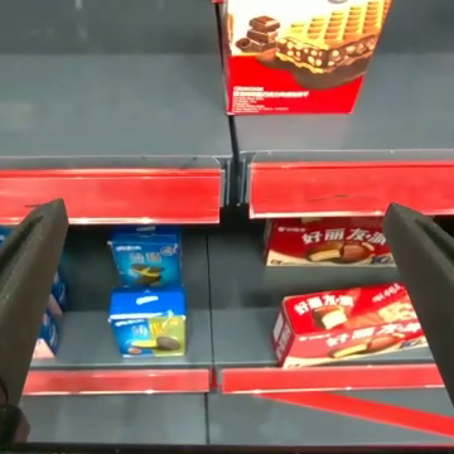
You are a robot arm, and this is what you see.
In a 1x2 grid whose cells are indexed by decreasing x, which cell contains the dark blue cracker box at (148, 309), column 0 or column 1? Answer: column 1
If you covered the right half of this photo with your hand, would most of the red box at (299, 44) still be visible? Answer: no
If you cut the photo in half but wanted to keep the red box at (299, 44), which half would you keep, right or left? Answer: right
